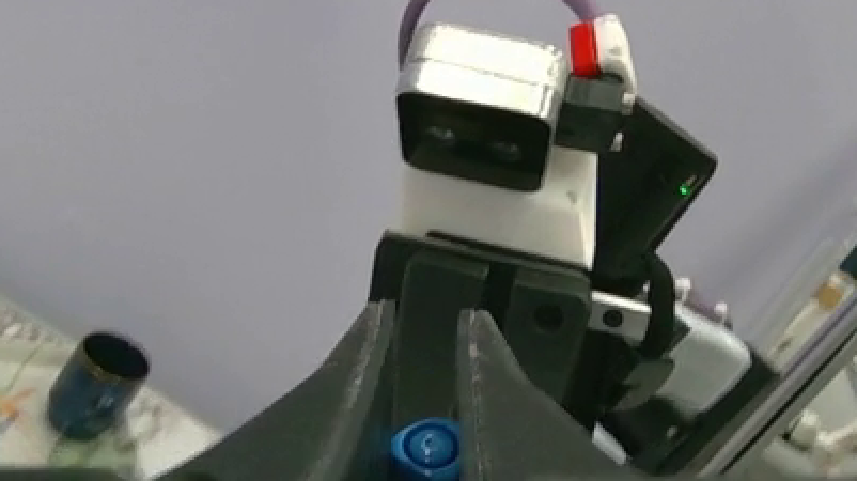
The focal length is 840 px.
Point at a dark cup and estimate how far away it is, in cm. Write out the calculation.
Position in the image: (99, 383)
Edges: (64, 440), (124, 338)
Size in pixels = sqrt((124 - 64)^2 + (440 - 338)^2) = 118 px
Physical size ≈ 9.7 cm
Depth = focal length * physical size / size in pixels = 840 * 9.7 / 118 = 69.1 cm
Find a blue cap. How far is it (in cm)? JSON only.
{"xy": [422, 452], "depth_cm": 13.1}
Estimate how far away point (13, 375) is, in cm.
73.7
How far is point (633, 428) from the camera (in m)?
0.583
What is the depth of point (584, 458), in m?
0.081
